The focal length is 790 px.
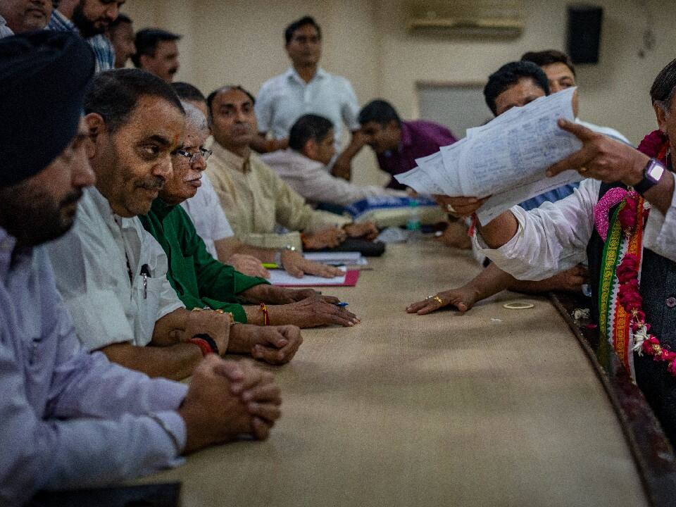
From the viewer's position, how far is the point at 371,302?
8.79 ft

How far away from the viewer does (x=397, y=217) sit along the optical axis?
4.68 m

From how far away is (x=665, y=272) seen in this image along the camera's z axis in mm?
1995

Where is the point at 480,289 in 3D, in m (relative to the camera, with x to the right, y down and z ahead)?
(0.46, 0.12, 2.54)

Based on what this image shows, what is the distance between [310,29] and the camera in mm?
6355

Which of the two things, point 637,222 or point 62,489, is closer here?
point 62,489

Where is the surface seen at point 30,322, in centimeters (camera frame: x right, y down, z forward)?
(-52, 12, 135)

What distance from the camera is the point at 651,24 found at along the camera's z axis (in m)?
7.92

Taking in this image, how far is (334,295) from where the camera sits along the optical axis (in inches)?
111

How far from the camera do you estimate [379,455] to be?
55.0 inches

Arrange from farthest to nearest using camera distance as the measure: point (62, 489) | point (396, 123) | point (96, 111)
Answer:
1. point (396, 123)
2. point (96, 111)
3. point (62, 489)

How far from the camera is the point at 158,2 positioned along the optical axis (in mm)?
7597

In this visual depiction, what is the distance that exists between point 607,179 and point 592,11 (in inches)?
263

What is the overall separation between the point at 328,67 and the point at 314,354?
623 centimetres

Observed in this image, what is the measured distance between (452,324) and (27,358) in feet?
4.26

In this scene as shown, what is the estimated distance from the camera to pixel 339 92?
674 centimetres

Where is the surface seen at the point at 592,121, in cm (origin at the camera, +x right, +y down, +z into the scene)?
(264, -137, 803)

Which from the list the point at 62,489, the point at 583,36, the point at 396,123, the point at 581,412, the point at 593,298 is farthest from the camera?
the point at 583,36

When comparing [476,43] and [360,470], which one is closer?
[360,470]

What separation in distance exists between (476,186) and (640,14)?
710 centimetres

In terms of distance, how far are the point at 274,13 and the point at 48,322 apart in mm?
6957

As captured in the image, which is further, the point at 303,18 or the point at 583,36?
the point at 583,36

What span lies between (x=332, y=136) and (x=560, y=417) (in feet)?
13.9
